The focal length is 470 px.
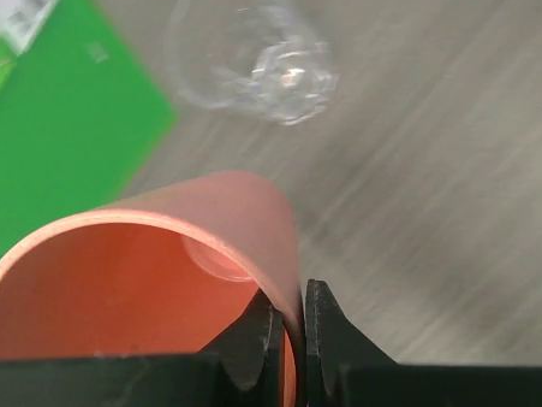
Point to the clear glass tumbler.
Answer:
(251,45)

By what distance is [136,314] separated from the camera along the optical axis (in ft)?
0.594

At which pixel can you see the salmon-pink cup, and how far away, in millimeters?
(137, 273), 188 millimeters

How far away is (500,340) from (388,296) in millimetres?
74

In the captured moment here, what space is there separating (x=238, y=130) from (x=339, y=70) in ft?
0.301

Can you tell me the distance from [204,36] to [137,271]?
0.882 feet

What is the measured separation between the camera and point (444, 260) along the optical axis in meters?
0.291

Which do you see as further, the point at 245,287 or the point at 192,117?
the point at 192,117

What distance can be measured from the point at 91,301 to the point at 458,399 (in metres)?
0.150

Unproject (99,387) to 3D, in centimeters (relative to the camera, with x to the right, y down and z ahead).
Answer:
(-1.2, 1.3, 3.3)

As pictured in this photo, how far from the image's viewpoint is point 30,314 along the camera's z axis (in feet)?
0.431

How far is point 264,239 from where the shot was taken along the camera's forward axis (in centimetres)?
13.9

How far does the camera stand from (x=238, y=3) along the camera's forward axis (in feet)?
1.270

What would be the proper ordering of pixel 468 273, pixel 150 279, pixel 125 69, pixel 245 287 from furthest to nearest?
pixel 125 69, pixel 468 273, pixel 245 287, pixel 150 279

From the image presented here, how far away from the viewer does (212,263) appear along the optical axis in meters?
0.227

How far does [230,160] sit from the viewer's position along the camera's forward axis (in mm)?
380

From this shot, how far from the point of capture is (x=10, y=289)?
119 millimetres

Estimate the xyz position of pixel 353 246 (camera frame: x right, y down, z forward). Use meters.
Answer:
(0.058, 0.030, 0.322)

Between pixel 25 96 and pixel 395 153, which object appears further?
pixel 25 96
